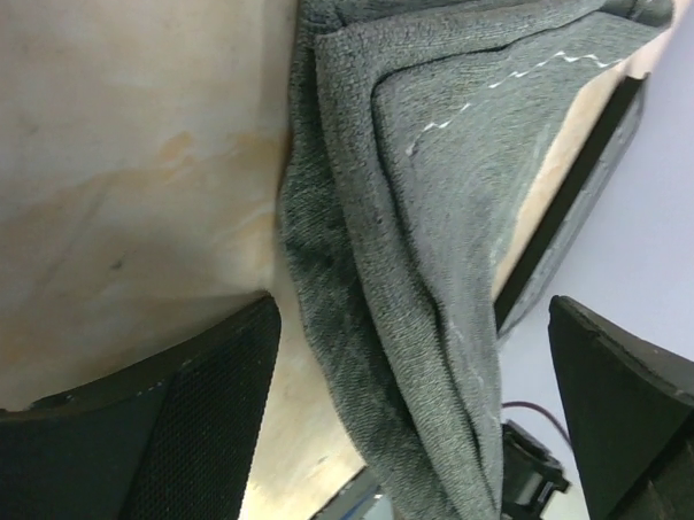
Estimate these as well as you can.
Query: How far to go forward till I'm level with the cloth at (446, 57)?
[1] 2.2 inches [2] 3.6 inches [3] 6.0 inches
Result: 1
